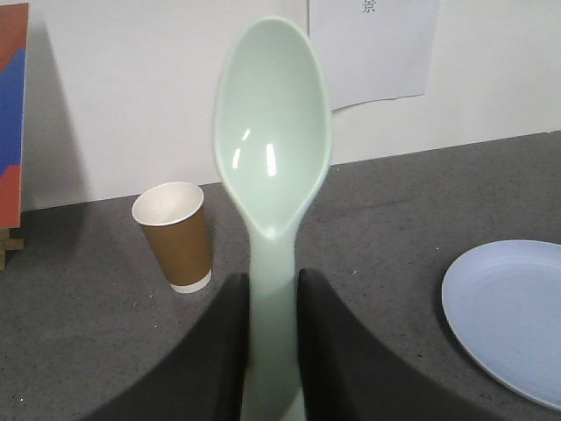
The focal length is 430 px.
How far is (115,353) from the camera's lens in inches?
20.25

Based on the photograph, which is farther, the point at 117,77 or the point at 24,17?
the point at 117,77

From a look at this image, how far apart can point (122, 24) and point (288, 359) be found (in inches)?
24.97

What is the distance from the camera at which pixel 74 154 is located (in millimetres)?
741

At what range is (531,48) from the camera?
2.358 feet

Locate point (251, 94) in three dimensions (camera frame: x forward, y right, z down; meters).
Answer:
(0.137, -0.006, -0.031)

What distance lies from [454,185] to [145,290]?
19.96 inches

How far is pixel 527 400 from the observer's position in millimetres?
413

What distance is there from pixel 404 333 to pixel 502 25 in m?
0.517

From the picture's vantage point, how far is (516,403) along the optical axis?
0.412 m

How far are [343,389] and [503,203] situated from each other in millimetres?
685

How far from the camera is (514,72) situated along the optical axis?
0.739m

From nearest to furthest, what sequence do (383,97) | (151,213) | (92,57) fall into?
(151,213), (92,57), (383,97)

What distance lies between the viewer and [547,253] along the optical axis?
53.4 cm

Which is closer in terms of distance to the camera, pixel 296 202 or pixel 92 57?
pixel 296 202

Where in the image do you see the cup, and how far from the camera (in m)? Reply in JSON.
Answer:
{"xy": [176, 238], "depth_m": 0.510}

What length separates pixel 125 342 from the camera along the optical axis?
52.5 centimetres

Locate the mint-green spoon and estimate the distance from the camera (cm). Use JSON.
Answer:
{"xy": [273, 158], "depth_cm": 12.8}

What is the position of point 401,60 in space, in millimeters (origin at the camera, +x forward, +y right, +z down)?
(699, 213, -211)
